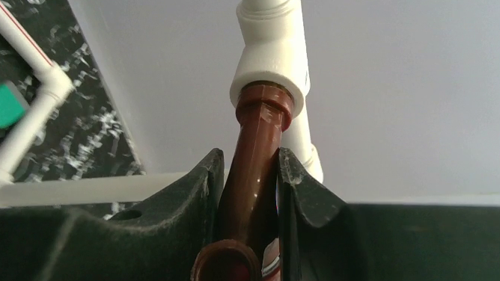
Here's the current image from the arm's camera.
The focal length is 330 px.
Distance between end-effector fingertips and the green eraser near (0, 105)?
approx 15.5 in
